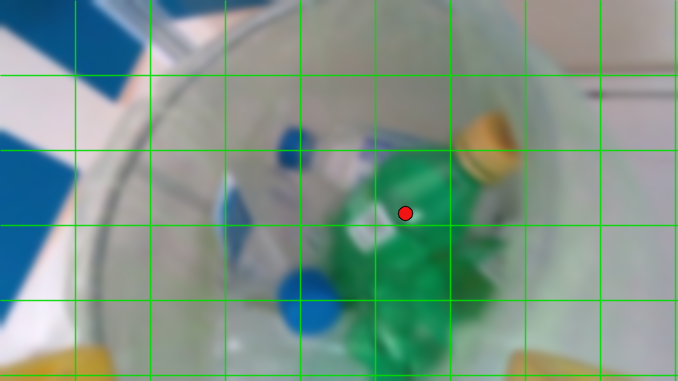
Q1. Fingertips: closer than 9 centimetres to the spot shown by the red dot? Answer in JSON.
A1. {"answer": false}

